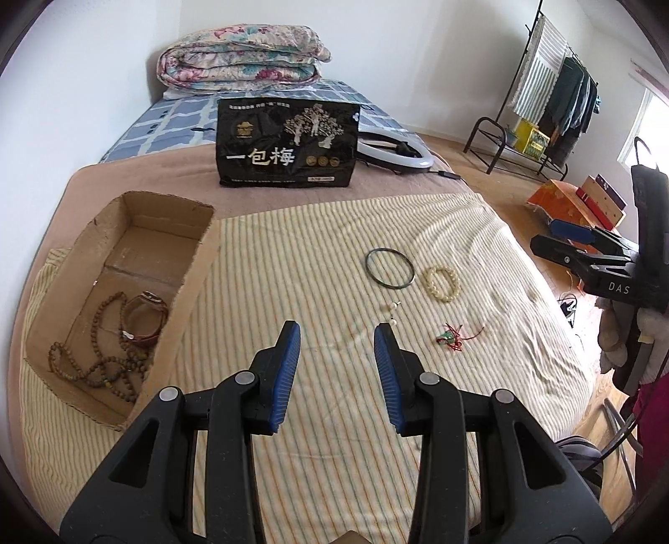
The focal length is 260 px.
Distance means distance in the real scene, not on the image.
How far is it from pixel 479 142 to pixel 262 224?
2328 millimetres

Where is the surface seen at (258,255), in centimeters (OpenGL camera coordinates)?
(-9.7, 1.1, -31.4)

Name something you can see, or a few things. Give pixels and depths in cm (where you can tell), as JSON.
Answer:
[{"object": "clothes rack", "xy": [552, 105]}, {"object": "red-and-green string charm", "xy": [450, 338]}, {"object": "brown bracelet", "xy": [144, 322]}, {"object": "cardboard box", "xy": [201, 268], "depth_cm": 25.0}, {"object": "brown bead necklace", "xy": [100, 368]}, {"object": "dark thin bangle", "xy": [390, 268]}]

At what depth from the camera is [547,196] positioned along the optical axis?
3.988 feet

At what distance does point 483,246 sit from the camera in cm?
42.5

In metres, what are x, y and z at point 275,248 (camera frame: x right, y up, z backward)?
(-0.077, 0.021, -0.326)

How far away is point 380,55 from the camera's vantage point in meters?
1.25

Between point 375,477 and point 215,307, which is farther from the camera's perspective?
point 215,307

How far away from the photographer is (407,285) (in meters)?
0.33

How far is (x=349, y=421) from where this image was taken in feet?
0.69

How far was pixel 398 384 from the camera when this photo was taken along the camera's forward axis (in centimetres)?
7.6

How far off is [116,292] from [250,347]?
0.606 ft

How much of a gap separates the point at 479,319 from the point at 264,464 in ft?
1.04

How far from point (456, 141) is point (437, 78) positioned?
2.112 feet

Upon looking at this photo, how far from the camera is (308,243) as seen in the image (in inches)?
13.56

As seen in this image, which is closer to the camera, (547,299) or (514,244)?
(547,299)

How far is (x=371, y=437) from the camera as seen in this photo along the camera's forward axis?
0.20 meters

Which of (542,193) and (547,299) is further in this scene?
(542,193)
